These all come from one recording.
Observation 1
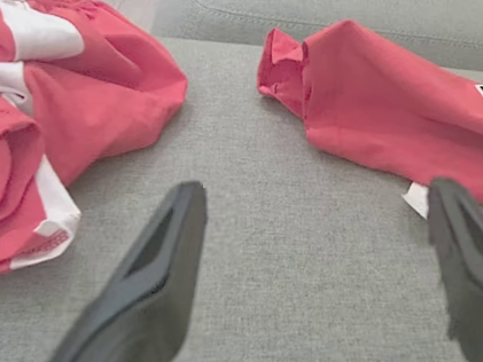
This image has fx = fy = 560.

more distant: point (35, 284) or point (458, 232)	Point (35, 284)
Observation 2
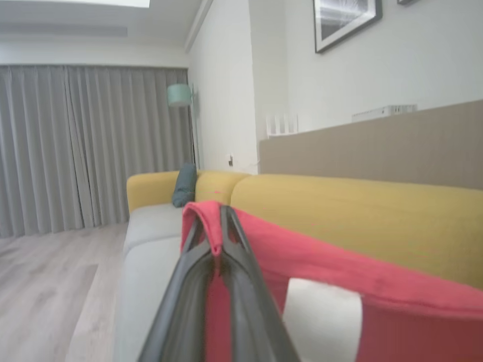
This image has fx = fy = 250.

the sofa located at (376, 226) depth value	60 centimeters
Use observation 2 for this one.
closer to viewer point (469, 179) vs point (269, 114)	Point (469, 179)
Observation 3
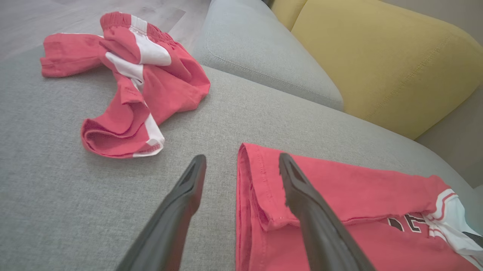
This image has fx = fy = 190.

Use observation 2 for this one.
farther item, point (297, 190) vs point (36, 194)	Point (36, 194)
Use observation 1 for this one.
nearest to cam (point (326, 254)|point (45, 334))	Point (45, 334)
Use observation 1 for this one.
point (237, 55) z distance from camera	44 centimeters
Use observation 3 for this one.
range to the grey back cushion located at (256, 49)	61 centimeters
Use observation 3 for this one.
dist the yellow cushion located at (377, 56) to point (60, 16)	165 centimeters
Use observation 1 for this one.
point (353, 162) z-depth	32 centimeters
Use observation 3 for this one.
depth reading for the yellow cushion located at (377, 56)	64 centimeters
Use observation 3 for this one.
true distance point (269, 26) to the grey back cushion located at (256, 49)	46 centimeters
